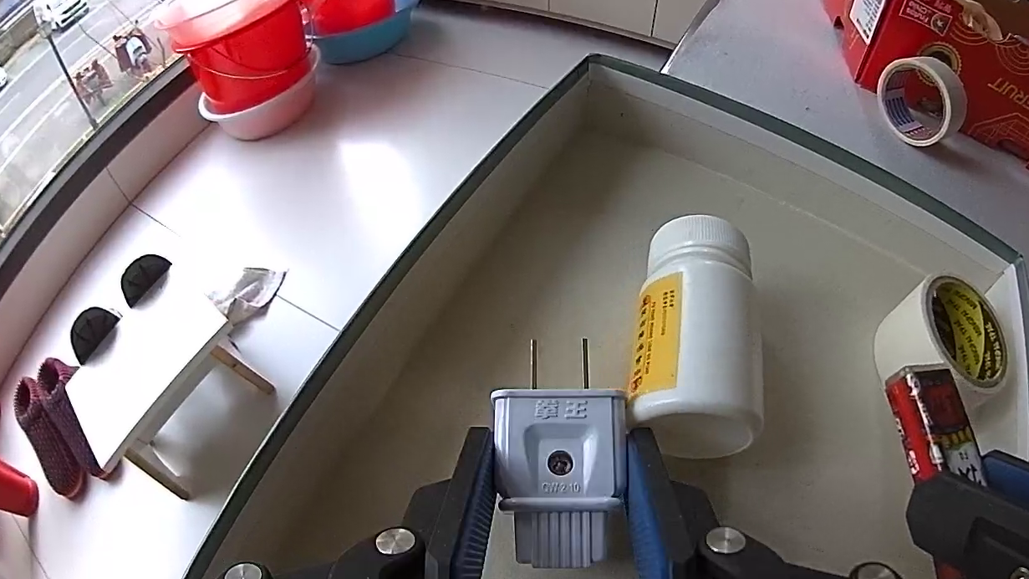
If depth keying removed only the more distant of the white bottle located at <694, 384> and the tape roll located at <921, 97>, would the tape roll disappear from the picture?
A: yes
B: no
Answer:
A: yes
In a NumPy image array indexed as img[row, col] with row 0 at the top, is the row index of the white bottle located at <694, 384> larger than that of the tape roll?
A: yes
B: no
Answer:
A: yes
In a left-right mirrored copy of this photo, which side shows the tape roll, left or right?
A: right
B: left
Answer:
B: left
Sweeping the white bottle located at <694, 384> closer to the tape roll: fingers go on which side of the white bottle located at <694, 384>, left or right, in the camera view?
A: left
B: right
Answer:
A: left
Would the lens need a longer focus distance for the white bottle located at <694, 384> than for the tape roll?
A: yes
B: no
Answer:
B: no
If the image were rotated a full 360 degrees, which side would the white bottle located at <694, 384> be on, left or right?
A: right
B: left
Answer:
A: right
